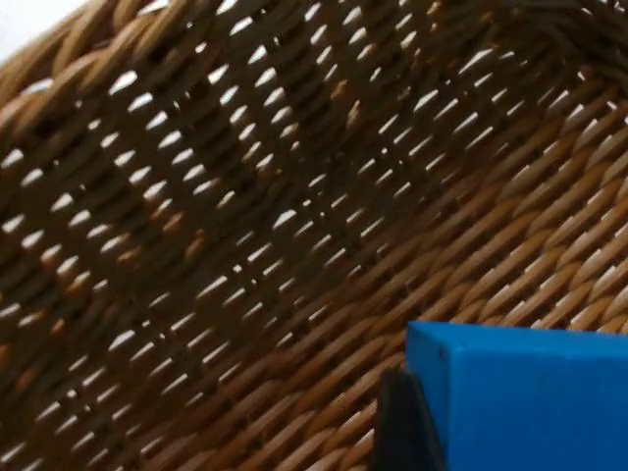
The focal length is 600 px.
Of the spot at (485, 317) and the spot at (396, 377), which one is farther from the camera?
Farther: the spot at (485, 317)
Looking at this photo, what's the depth of the spot at (513, 323)?
It's roughly 195 mm from the lens.
At what distance from the camera does the spot at (381, 454) appear?
Roughly 84 mm from the viewpoint.
Depth to the spot at (465, 392), please.
The spot at (465, 392) sits about 90 mm away.
depth of the spot at (616, 399)
The camera is 89 mm from the spot at (616, 399).
Depth reading at the spot at (501, 392)?
Estimated at 91 mm.
